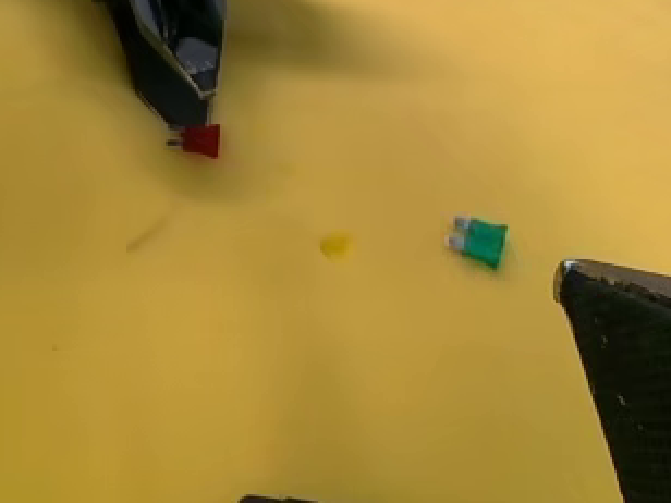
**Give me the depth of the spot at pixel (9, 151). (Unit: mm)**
About 265 mm

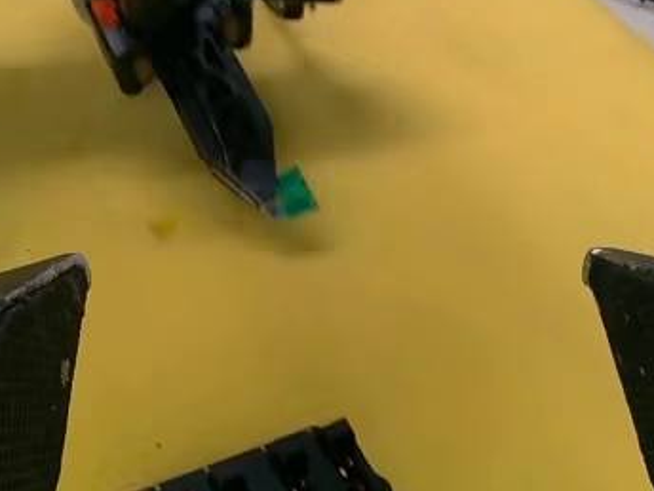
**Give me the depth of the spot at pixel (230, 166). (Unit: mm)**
About 285 mm

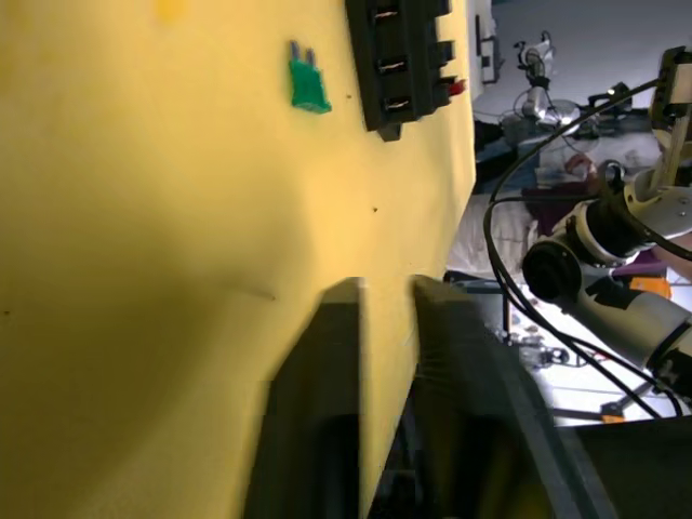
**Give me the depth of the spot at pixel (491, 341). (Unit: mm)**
About 72 mm

